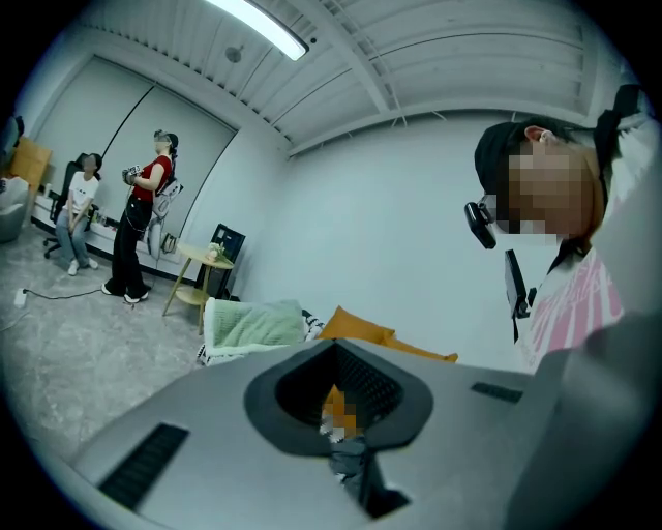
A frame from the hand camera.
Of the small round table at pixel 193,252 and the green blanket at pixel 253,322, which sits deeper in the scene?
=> the small round table
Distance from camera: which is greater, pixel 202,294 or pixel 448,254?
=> pixel 202,294
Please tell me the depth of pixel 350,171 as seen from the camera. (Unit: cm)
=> 136 centimetres
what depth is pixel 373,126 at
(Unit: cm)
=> 134 centimetres
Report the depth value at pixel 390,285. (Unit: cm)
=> 90 centimetres
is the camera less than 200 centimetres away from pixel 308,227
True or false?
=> true
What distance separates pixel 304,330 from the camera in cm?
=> 96 centimetres
